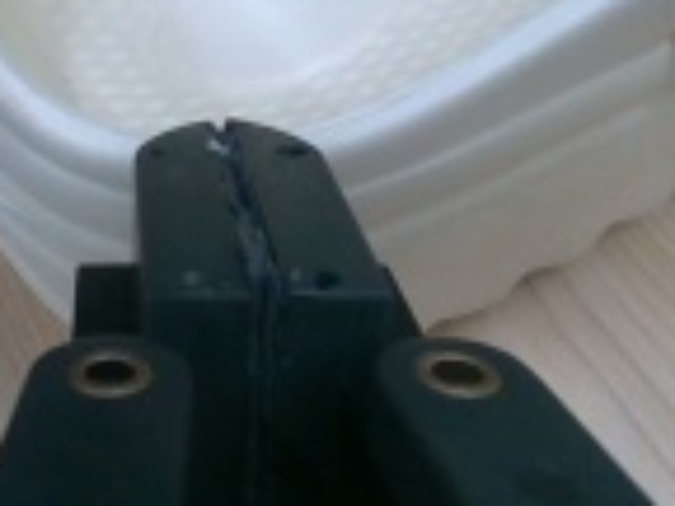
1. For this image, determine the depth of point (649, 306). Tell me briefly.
16.7 cm, roughly.
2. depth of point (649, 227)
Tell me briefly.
Around 17.4 cm.
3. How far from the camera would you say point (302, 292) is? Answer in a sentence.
It's roughly 7.4 cm from the lens.
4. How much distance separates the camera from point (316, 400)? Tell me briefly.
Roughly 7.7 cm from the viewpoint.
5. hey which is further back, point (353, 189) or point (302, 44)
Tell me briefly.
Point (302, 44), I'd say.
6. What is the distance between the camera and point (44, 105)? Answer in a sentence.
Point (44, 105) sits about 10.1 cm away.
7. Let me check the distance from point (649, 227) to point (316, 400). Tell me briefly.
Around 11.0 cm.
